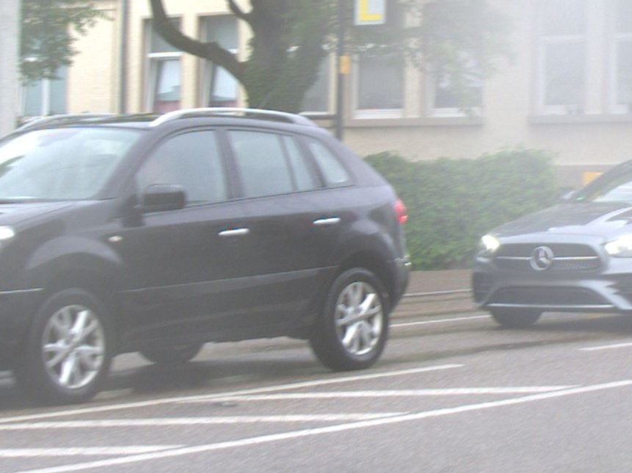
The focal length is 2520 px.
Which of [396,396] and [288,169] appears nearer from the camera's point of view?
[396,396]

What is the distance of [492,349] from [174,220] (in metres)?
3.41

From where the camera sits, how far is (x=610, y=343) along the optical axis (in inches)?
698

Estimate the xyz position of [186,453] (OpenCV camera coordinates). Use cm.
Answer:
(-60, 100, 1166)

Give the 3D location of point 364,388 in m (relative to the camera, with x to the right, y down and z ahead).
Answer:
(0.28, 0.87, 14.64)

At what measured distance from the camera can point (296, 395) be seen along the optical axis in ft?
47.3

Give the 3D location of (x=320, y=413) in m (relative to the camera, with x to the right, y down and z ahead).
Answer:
(0.02, 0.93, 13.39)

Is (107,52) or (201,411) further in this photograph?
(107,52)

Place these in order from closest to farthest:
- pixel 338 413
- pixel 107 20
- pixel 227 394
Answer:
pixel 338 413 < pixel 227 394 < pixel 107 20

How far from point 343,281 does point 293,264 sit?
1.66 ft

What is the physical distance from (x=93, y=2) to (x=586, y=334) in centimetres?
2155

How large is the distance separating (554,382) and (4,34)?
62.7ft

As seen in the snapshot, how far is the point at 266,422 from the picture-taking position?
12.8 metres

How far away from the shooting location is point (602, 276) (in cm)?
1972

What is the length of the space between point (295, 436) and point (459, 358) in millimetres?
4281

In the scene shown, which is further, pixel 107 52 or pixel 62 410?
pixel 107 52

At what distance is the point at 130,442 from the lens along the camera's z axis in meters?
12.0

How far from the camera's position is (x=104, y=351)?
1431cm

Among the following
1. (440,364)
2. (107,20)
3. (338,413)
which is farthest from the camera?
(107,20)

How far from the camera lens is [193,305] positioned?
1487 centimetres

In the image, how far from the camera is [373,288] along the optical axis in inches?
643

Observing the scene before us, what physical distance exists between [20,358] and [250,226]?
5.89 feet

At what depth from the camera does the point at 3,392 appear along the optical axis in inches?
579
